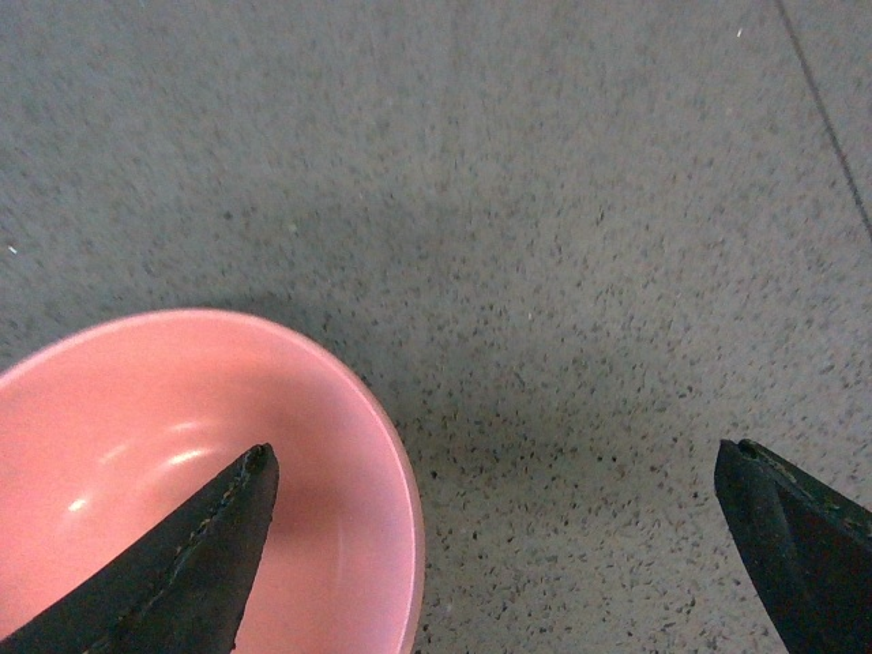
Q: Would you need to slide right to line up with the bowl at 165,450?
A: Nope.
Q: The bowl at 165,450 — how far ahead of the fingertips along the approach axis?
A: 6.6 centimetres.
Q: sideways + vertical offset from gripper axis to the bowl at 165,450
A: Left 10.3 centimetres / down 6.0 centimetres.
